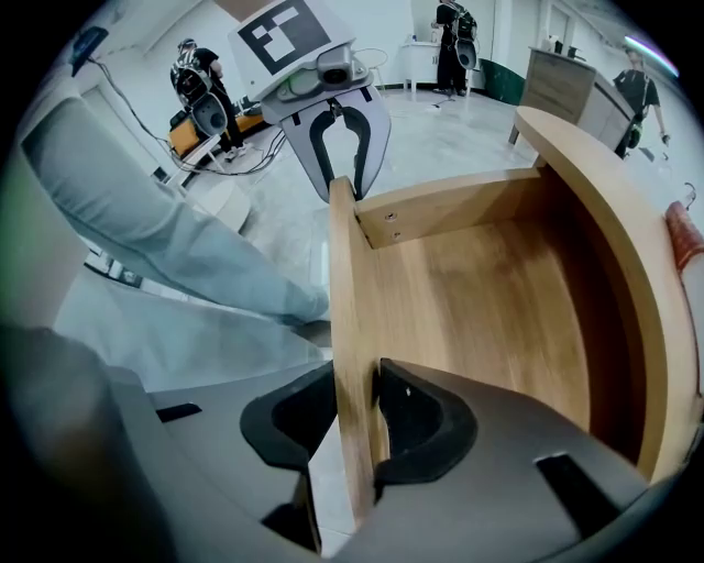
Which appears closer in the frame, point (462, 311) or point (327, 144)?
point (462, 311)

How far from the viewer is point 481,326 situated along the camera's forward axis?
134mm

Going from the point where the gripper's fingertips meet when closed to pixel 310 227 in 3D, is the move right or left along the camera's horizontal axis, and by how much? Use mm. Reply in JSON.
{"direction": "left", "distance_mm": 209}

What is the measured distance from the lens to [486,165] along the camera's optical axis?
0.677 meters

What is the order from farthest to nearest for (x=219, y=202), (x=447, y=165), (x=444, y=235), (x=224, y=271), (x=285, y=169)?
1. (x=285, y=169)
2. (x=447, y=165)
3. (x=219, y=202)
4. (x=224, y=271)
5. (x=444, y=235)

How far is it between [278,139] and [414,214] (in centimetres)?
208.5

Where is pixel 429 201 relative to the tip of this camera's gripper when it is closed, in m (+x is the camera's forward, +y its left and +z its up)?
(0.032, -0.069, 0.125)

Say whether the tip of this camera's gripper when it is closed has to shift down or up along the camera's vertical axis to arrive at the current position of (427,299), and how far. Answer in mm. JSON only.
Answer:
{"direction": "up", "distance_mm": 34}

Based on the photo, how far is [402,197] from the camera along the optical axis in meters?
0.138

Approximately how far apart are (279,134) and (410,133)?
1516mm

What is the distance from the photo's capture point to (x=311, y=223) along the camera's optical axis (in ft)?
2.203

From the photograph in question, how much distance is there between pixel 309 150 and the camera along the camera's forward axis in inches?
4.85

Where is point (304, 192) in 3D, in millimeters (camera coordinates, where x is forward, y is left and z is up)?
(779, 302, 452)

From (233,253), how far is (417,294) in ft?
1.105

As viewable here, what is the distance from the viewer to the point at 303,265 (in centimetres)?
59.2

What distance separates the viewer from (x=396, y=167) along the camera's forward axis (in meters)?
0.746

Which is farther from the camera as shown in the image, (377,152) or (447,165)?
(447,165)

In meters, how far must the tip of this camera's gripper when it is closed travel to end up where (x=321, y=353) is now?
0.368

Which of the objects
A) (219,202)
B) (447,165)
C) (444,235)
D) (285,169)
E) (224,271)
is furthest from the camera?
(285,169)

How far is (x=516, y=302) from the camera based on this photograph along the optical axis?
0.131m

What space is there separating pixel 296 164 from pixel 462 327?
127.6 centimetres

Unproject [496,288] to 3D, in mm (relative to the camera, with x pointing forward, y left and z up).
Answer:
(139, -134, -9)

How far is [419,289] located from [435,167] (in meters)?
0.865

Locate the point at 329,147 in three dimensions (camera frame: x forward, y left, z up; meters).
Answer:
(0.971, 0.229, 0.924)

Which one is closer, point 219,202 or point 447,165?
point 219,202

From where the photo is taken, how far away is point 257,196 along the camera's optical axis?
0.872m

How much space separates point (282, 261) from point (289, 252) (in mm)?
47
